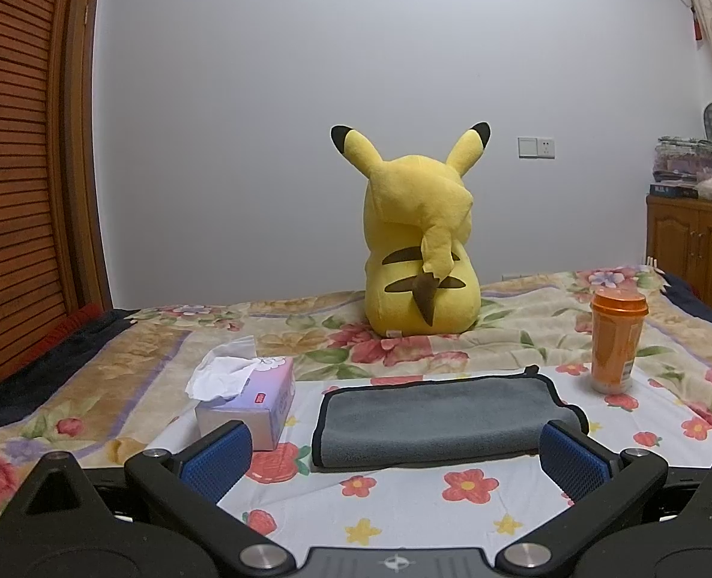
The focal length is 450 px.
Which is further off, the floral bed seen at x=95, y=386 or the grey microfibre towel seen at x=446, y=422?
The floral bed
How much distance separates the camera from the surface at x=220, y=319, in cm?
104.2 centimetres
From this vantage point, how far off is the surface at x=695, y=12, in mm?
1442 millimetres
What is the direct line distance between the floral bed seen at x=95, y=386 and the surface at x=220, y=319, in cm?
42.4 centimetres
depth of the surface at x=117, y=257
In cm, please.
189.7 centimetres
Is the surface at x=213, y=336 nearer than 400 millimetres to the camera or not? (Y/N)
N
